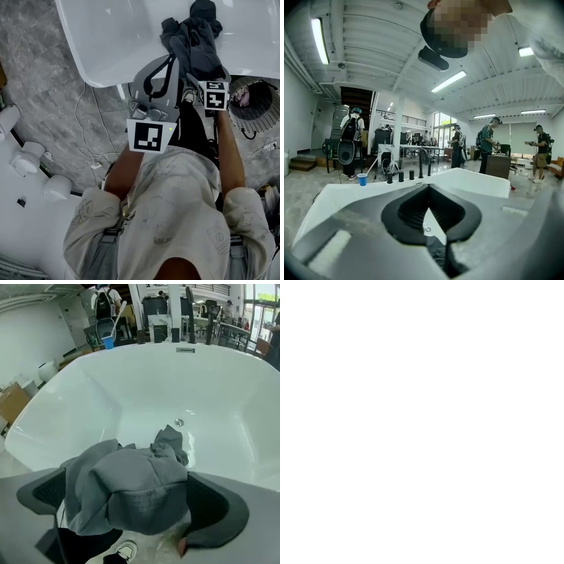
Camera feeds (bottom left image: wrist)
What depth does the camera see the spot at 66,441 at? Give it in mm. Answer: 424 millimeters.
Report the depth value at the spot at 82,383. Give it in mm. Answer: 560 millimeters.
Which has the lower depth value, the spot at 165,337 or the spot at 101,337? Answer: The spot at 101,337.
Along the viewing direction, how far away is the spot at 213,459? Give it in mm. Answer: 581 millimeters.
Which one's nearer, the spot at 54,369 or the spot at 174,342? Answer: The spot at 174,342.
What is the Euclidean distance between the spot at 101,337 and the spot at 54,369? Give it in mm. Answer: 1586 millimeters.
